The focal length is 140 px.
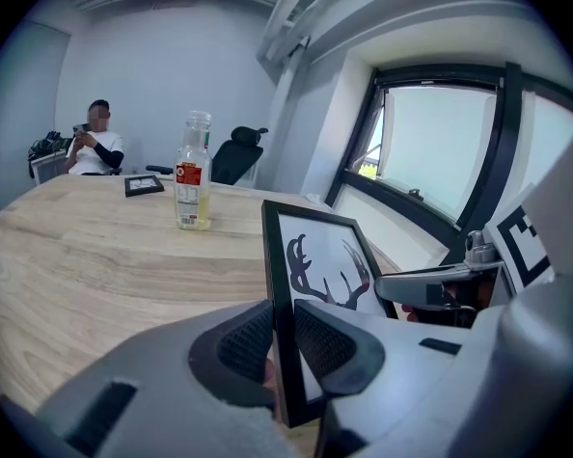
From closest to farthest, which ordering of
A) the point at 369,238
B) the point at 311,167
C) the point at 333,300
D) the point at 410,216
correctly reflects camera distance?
the point at 333,300 < the point at 410,216 < the point at 369,238 < the point at 311,167

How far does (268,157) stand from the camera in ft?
4.783

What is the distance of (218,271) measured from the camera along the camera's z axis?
19.3 centimetres

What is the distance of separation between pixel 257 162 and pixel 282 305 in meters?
1.618

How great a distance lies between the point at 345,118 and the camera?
0.841 metres

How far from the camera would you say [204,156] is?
0.197 meters

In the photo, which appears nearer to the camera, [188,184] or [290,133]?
[188,184]

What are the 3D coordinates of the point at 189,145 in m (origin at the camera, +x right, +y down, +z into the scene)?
(-0.149, -0.131, 0.179)

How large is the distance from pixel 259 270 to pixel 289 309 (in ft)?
0.395

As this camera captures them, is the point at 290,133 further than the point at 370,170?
Yes

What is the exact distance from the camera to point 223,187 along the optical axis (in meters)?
0.495

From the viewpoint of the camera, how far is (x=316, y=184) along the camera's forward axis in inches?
42.48

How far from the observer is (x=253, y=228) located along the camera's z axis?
1.054 ft

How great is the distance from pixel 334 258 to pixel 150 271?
23.6 centimetres

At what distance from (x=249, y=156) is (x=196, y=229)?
0.772 meters

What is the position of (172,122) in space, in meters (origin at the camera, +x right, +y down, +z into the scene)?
(-1.309, -1.237, 1.174)

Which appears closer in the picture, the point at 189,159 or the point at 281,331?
the point at 281,331

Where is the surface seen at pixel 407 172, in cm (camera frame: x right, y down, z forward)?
(88.7, -41.5, 85.0)

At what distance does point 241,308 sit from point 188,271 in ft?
0.448

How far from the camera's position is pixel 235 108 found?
4.527 feet

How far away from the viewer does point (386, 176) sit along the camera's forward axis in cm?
103.4

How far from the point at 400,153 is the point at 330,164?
55.6cm

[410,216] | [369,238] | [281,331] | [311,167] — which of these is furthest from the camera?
[311,167]
